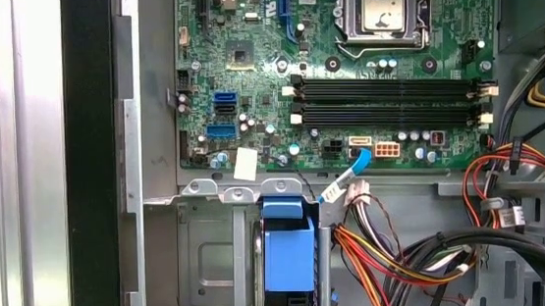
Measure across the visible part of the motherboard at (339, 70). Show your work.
Actual span ≈ 24.6 cm
Endpoints: (176, 70), (492, 70)
Apparent span = 492 - 176 = 316 px
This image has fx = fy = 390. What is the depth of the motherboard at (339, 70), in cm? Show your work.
Depth = focal length × actual span / apparent span = 390 × 24.6 / 316 = 30.4 cm
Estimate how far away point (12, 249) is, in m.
0.329
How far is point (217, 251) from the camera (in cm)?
32.5
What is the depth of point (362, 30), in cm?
29.7
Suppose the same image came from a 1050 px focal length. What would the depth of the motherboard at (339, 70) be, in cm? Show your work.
Depth = focal length × actual span / apparent span = 1050 × 24.6 / 316 = 81.7 cm
